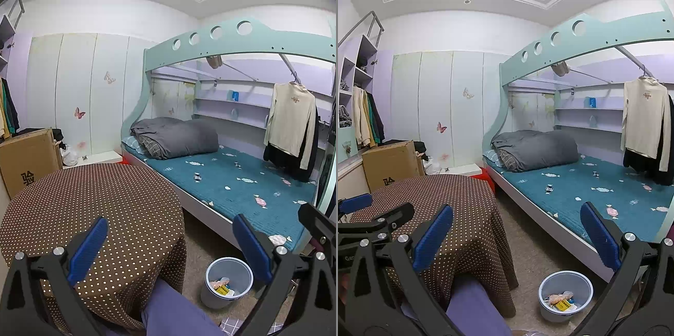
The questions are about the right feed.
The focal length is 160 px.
need distance the spot at pixel <549, 193> to the spot at pixel <547, 239>
(Unit: m) Roughly is fine. Digits only.
0.42
How far off is the spot at pixel <547, 239> from whoever took this picture? (Unit: m) Roughly is fine. Digits only.
1.19
the depth at the spot at pixel <464, 169>? (Unit: m) Roughly is fine. Digits only.
1.78
Which of these is closer to the viewer: the spot at pixel <549, 193> or the spot at pixel <607, 276>?
spot at pixel <607, 276>
how much behind the spot at pixel <623, 77> is the spot at pixel <560, 78>
(Unit: m) Roughly is fine. Digits only.
0.89
Distance of the spot at pixel <544, 173> from the lens? (Unit: m) Roughly is fine. Digits only.
1.46
In three-dimensional space, how far apart are the spot at pixel <607, 276> and the spot at pixel <544, 173>? (Unit: m) Roughly is fine. Digits only.
1.08
